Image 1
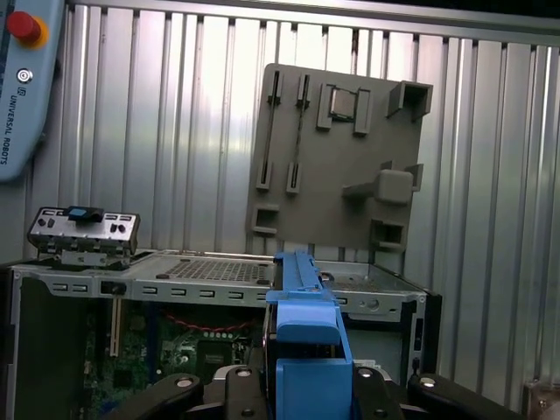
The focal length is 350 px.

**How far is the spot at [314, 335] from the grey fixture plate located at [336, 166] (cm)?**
34.7 cm

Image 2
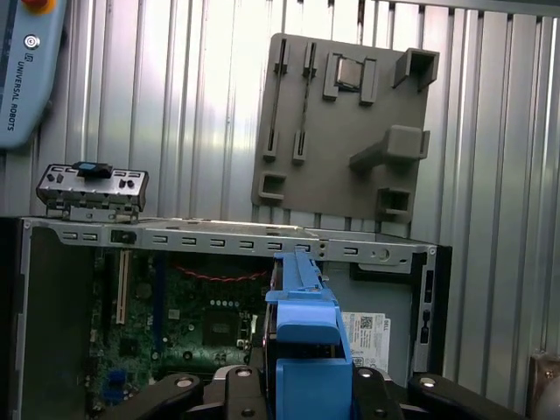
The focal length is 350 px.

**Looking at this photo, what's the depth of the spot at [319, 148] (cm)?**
43.3 cm

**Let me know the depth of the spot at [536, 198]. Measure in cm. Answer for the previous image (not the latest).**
45.2 cm

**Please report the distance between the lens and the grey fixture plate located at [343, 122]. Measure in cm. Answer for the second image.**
43.4 cm

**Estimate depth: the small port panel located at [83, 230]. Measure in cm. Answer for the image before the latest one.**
30.1 cm

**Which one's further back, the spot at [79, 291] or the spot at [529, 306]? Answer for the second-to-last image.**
the spot at [529, 306]

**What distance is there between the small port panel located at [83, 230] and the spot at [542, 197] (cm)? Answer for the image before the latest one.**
54.2 cm

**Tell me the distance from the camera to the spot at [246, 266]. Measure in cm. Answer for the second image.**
42.2 cm

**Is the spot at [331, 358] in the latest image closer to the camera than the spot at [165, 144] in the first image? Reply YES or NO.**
YES

